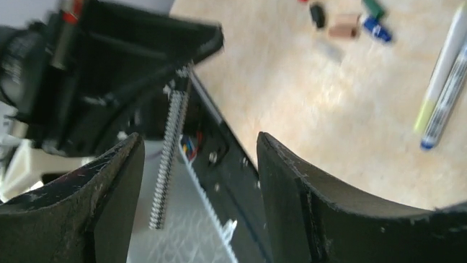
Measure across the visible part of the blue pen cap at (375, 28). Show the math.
True size ≈ 3.4 cm
Endpoints: (365, 18), (388, 41)
Size in the image = √((388 − 365)² + (41 − 18)²) = 33 px
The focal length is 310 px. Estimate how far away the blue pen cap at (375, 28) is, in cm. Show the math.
Depth = focal length × true size ÷ size in the image = 310 × 3.4 ÷ 33 = 31.9 cm
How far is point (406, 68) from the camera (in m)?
0.32
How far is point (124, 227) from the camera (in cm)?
11.3
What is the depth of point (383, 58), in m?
0.34
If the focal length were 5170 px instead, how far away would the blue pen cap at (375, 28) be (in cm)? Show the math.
Depth = focal length × true size ÷ size in the image = 5170 × 3.4 ÷ 33 = 532.7 cm
